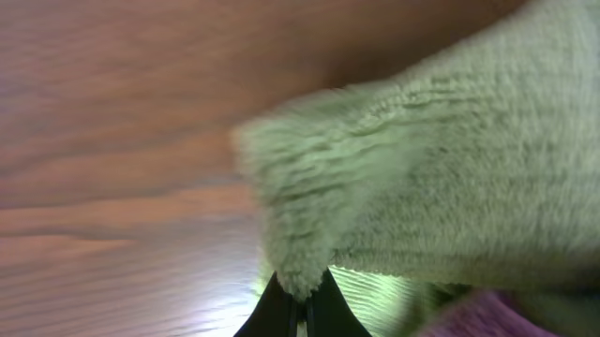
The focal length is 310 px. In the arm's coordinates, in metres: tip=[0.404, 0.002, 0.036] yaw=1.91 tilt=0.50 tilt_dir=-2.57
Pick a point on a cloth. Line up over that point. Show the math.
Cloth: pixel (422, 172)
Going straight down, the gripper lands at: (310, 246)
Offset right in the image ~ 0.052 m
Offset up in the image ~ 0.035 m
Image right, in the arm's axes = (cos(yaw), sin(yaw)) = (cos(1.91), sin(1.91)) = (-0.333, 0.943)
Image up, in the arm's axes = (-sin(yaw), cos(yaw)) = (-0.943, -0.333)
Move = offset right * image right + offset up * image up = 0.052 * (-0.333, 0.943) + 0.035 * (-0.943, -0.333) = (-0.050, 0.037) m
Target = tip + move = (0.404, 0.002) + (-0.050, 0.037) = (0.354, 0.039) m
Distance to move = sqrt((-0.050)**2 + 0.037**2) = 0.062 m
Lined up to begin with (within 0.02 m)? 0.062 >= 0.02, so no
